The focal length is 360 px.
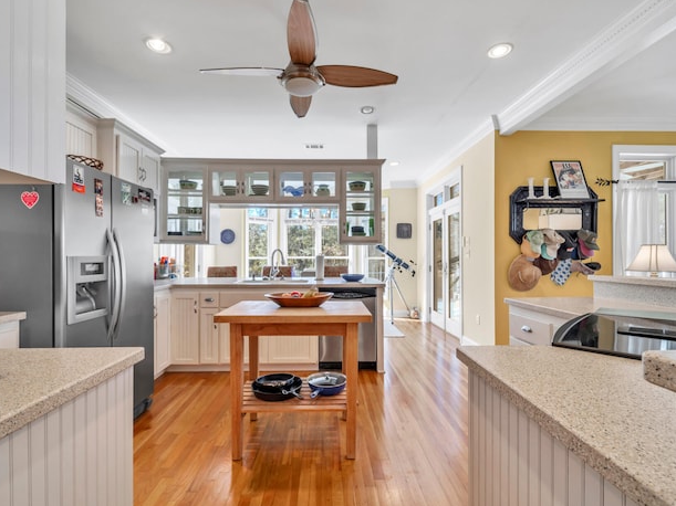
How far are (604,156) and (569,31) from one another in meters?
2.09

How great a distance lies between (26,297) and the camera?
75.8 inches

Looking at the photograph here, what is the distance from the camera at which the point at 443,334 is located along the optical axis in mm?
5489

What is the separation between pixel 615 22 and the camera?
91.0 inches

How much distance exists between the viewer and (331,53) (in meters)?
2.77

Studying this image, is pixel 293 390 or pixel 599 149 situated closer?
pixel 293 390

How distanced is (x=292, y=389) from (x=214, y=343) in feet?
5.35

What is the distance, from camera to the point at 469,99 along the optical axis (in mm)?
3503

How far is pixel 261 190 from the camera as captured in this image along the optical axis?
4.19 meters

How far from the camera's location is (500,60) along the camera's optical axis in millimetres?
2784

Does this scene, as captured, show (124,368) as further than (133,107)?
No

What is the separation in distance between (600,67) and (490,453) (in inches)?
111

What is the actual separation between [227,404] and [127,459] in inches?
70.9

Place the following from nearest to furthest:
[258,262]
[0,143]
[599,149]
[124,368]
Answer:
[0,143], [124,368], [599,149], [258,262]

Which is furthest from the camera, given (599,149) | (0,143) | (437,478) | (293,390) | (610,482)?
(599,149)

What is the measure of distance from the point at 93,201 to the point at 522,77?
11.1 ft

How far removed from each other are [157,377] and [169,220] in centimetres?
177

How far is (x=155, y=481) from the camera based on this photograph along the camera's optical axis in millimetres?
1884

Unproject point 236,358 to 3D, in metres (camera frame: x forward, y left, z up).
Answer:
(2.11, 0.59, -0.61)

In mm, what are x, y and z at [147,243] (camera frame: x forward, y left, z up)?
(2815, 1468, 72)

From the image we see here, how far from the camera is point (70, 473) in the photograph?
2.94ft

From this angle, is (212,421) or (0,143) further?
(212,421)

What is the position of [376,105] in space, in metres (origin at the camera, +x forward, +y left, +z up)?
(3.64, -0.39, 1.49)
